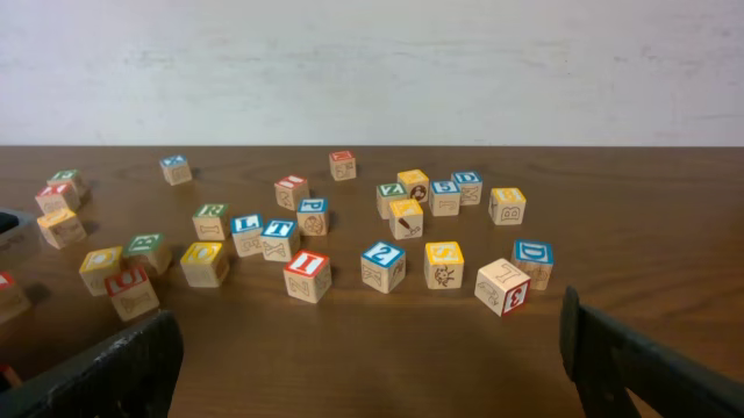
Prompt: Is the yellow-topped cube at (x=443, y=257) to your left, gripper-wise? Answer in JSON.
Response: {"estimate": false}

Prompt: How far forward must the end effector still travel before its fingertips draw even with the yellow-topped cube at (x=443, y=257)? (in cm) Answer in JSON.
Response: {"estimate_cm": 20.5}

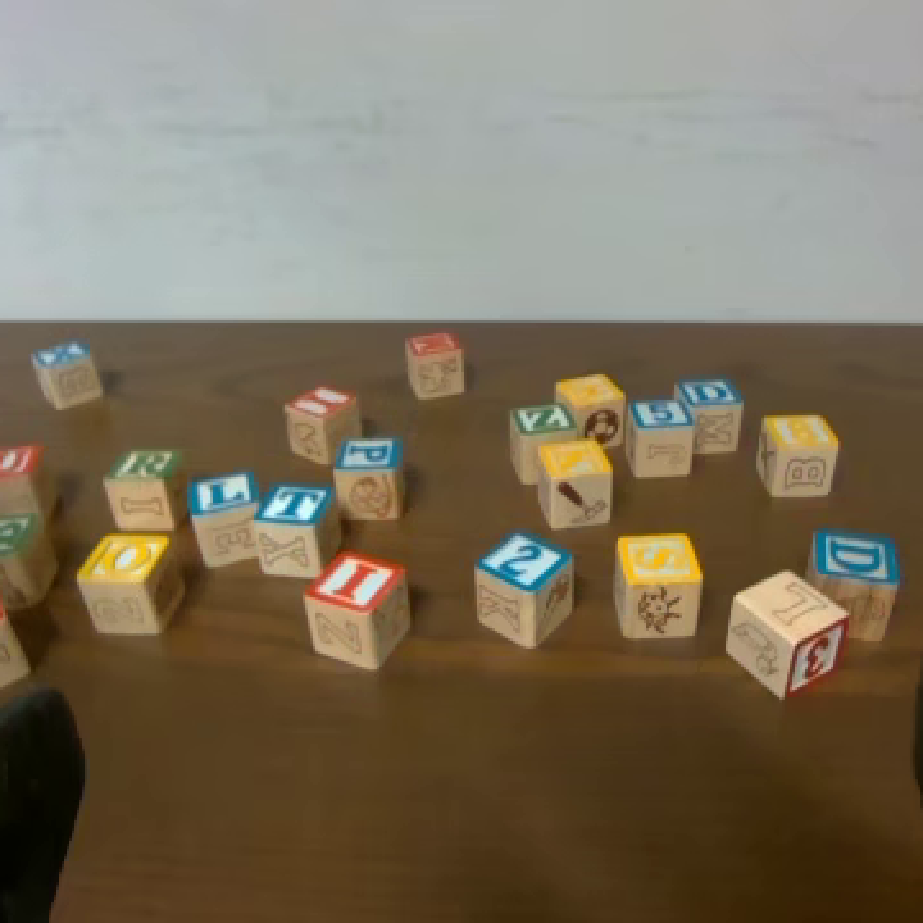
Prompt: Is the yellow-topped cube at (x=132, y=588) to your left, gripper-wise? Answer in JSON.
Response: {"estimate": true}

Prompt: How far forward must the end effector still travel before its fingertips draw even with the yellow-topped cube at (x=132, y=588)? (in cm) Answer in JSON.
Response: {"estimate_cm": 20.9}

